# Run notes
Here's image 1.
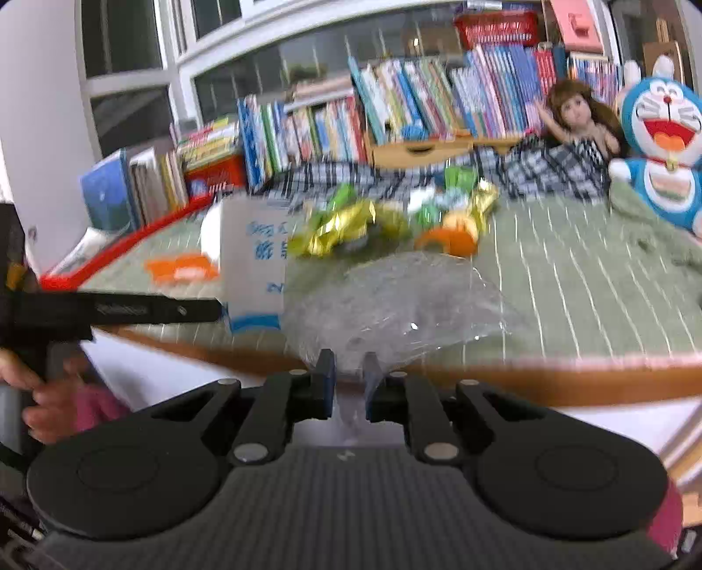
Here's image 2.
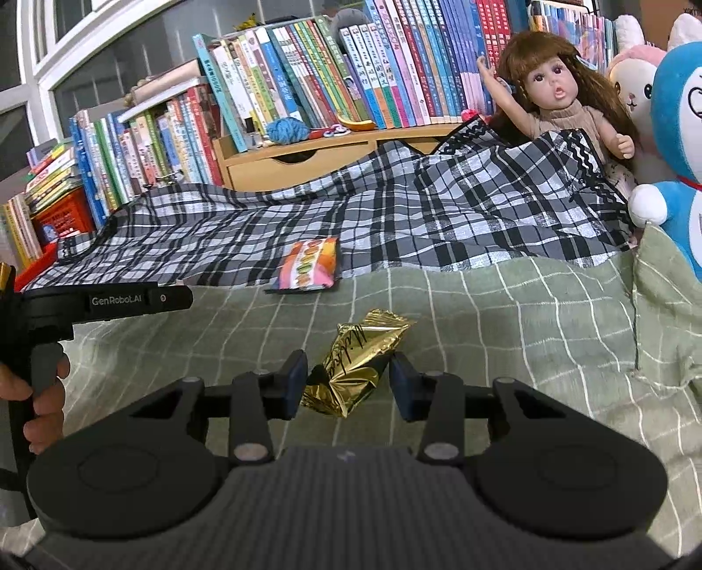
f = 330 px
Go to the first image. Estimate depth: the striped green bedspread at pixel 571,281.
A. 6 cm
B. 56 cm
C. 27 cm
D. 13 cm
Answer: C
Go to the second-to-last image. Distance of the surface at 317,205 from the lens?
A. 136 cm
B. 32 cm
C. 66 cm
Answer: C
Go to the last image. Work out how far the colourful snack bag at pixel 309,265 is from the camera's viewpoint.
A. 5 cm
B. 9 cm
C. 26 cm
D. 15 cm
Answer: C
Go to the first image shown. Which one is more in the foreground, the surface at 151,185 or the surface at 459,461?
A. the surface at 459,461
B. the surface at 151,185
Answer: A
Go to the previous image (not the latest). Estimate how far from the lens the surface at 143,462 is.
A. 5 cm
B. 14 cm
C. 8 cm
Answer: A
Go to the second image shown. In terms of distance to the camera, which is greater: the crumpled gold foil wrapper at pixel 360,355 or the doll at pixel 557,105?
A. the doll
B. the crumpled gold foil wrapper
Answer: A
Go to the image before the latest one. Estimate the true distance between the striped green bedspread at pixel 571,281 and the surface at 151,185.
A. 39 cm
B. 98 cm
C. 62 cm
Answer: B
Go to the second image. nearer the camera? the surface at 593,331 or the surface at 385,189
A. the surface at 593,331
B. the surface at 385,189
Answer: A
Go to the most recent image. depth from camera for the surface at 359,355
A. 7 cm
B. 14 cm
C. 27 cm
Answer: B
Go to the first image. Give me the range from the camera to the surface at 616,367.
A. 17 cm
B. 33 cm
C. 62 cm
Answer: A
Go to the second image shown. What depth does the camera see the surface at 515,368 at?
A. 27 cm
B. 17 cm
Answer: B
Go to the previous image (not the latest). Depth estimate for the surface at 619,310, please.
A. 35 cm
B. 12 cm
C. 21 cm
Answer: C
